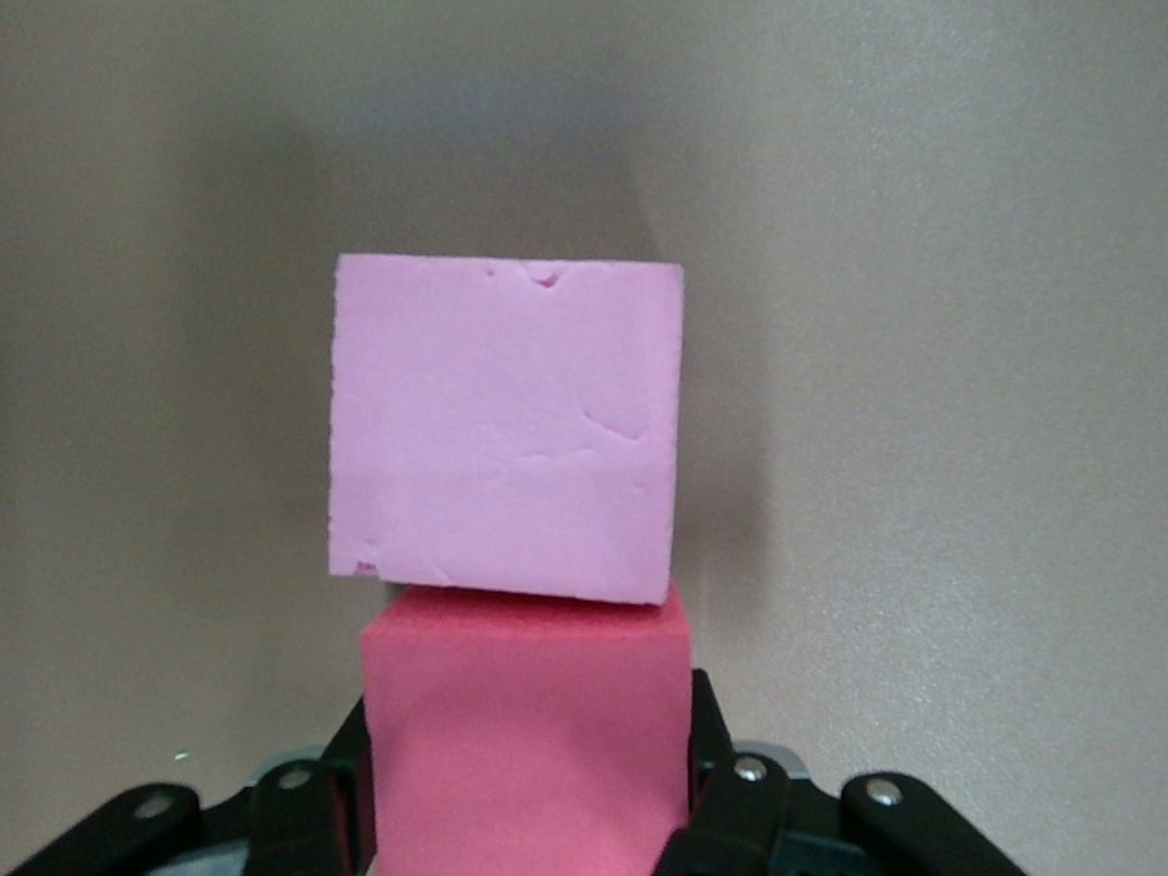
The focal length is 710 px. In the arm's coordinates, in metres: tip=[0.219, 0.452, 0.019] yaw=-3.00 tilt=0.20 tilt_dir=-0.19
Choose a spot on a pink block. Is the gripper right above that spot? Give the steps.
Pink block: at (504, 391)
Where the gripper would land: (541, 697)
Gap right in the picture ≈ 0.004 m
Gap up in the picture ≈ 0.070 m
Picture right, in the arm's axes = (cos(yaw), sin(yaw)) = (cos(-3.00), sin(-3.00)) = (-0.990, -0.141)
Picture up, in the arm's axes = (-sin(yaw), cos(yaw)) = (0.141, -0.990)
Move = gap right * picture right + gap up * picture up = 0.004 * (-0.990, -0.141) + 0.070 * (0.141, -0.990) = (0.006, -0.070) m
Goal = tip + move = (0.219, 0.452) + (0.006, -0.070) = (0.225, 0.382) m
Distance to move = sqrt(0.006^2 + (-0.070)^2) = 0.070 m
Lined up (within 0.02 m)? 0.070 >= 0.02, so no
